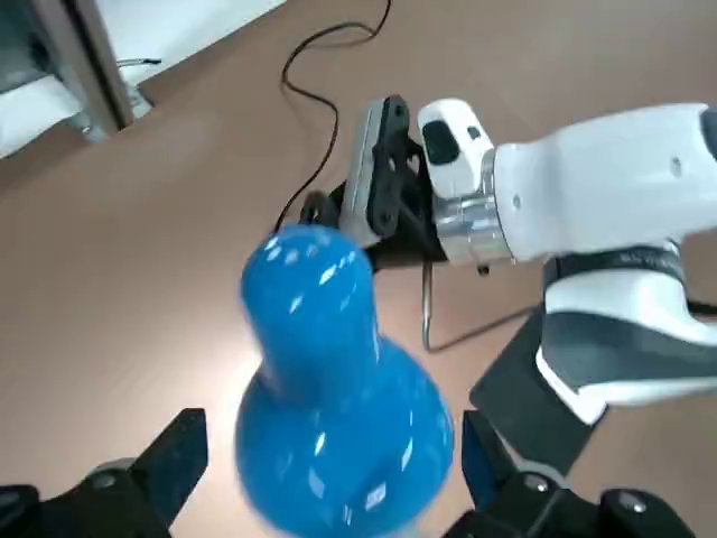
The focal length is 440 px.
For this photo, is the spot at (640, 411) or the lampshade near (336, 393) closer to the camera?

Of the two, the spot at (640, 411) and the lampshade near (336, 393), the one nearest the camera is the lampshade near (336, 393).

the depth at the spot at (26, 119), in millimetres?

In camera coordinates, the spot at (26, 119) has a depth of 451 mm.

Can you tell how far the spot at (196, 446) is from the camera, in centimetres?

The camera is separated from the spot at (196, 446) by 13.2 cm.

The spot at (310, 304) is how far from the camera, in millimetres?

Relative to the camera, the spot at (310, 304) sits at a depth of 127 mm.

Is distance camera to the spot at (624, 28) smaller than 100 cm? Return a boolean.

True

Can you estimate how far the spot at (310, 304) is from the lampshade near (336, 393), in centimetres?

The segment joining the lampshade near (336, 393) and the spot at (310, 304) has a length of 4.1 cm.

